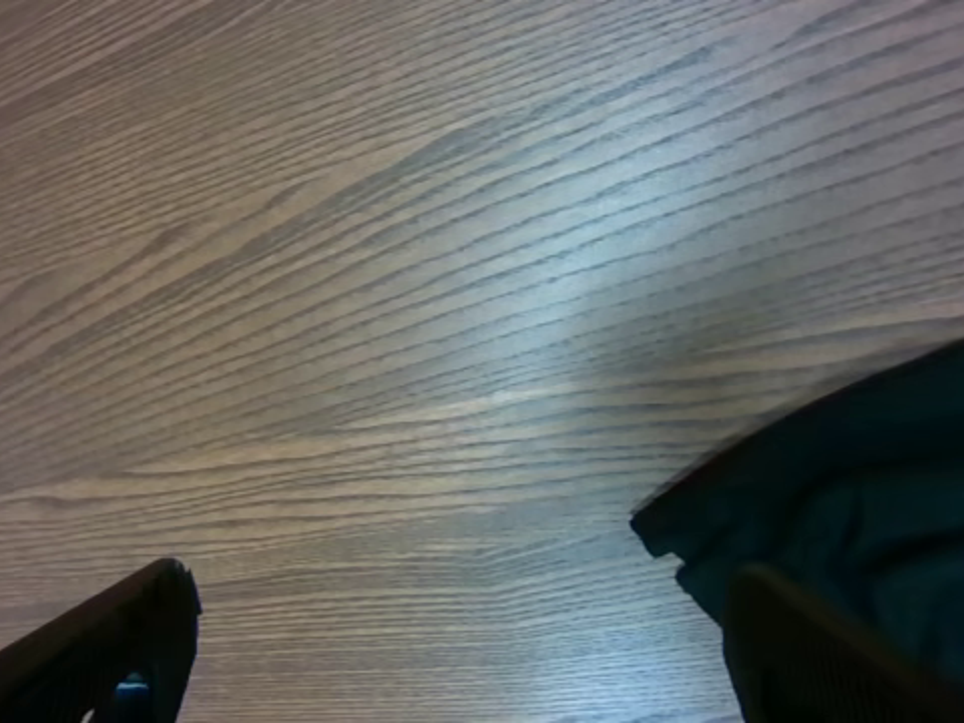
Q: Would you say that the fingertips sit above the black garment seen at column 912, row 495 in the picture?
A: no
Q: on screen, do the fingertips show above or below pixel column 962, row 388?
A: below
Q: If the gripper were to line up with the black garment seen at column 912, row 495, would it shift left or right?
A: right
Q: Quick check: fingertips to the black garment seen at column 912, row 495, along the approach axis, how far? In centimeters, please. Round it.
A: 13 centimetres
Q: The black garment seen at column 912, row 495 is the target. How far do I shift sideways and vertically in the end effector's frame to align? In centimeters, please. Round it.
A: right 17 centimetres and down 8 centimetres
